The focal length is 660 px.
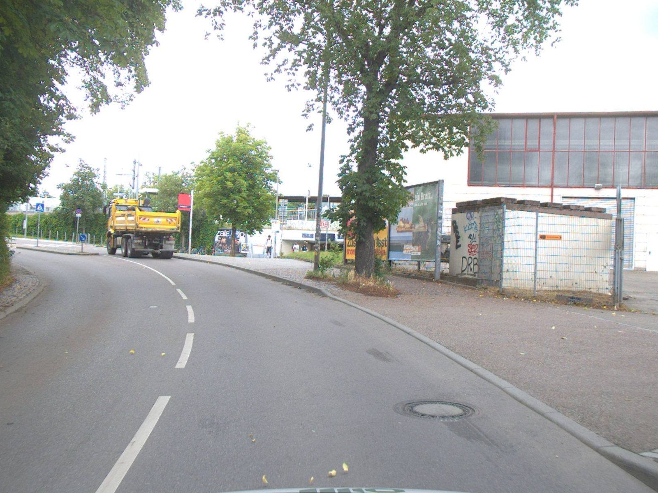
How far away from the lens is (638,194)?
38834 millimetres

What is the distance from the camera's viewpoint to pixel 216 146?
55729 mm

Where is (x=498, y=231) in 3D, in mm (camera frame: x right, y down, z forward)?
(5259, -428, 20720)

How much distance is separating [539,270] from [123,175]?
36.9 m

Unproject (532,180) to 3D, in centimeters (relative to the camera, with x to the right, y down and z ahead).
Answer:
(1233, -380, 4046)

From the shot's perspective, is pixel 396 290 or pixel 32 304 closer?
pixel 32 304

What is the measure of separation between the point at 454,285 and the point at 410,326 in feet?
32.4

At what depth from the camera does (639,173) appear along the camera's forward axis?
38.8 meters

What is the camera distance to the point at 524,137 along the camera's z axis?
4073 centimetres

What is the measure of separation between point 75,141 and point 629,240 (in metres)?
31.4

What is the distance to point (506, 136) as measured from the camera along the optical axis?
40812mm

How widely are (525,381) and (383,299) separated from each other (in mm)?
9349

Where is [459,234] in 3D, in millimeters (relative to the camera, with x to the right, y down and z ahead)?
(4474, -378, 22888)

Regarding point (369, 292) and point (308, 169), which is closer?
point (369, 292)

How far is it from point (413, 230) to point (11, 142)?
1439 cm

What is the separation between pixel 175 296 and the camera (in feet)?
58.3

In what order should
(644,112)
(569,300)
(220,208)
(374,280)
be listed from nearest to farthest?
(569,300) < (374,280) < (644,112) < (220,208)

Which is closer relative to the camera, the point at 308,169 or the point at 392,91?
the point at 392,91

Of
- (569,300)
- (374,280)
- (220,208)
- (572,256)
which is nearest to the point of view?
(569,300)

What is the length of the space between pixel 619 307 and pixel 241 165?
131 feet

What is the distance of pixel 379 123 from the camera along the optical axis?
64.4 feet

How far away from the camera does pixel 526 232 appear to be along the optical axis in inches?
816

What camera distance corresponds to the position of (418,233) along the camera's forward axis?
23935mm
